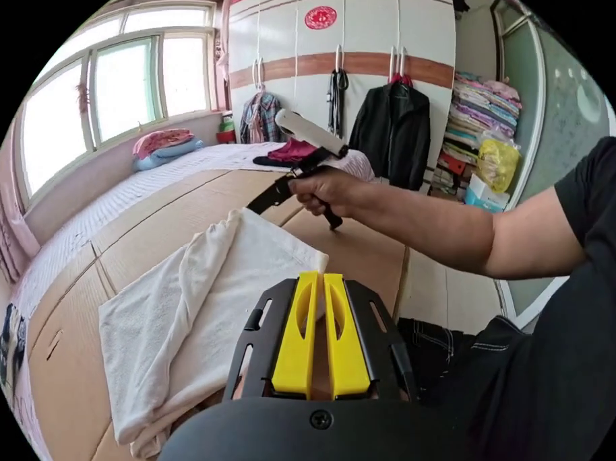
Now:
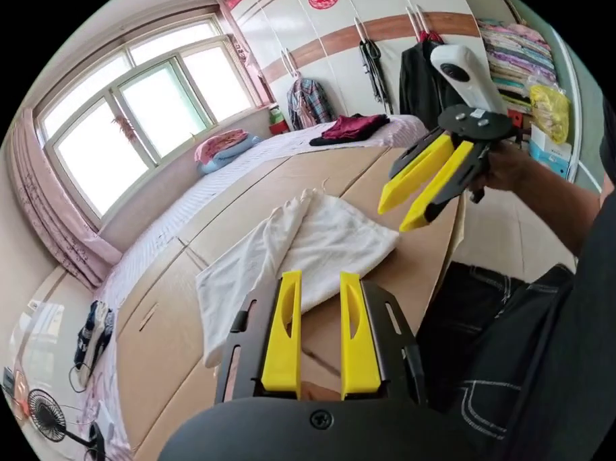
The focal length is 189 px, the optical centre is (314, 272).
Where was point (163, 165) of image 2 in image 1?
[101, 150]
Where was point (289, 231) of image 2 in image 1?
[211, 267]
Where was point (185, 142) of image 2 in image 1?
[130, 130]
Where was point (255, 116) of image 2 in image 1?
[206, 119]
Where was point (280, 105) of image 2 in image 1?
[233, 114]
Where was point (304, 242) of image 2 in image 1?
[228, 283]
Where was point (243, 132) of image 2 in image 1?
[189, 134]
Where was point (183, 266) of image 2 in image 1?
[90, 285]
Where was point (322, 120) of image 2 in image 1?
[271, 139]
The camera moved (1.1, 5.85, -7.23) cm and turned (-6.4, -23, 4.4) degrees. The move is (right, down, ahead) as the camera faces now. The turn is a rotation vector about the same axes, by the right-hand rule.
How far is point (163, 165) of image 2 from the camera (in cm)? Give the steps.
Same point in image 1: (101, 150)
Lens distortion: too large to triangulate
Depth by eye ≈ 177.7 cm
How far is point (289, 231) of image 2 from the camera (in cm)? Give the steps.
Same point in image 1: (211, 267)
Lens distortion: too large to triangulate
Depth by eye ≈ 42.6 cm
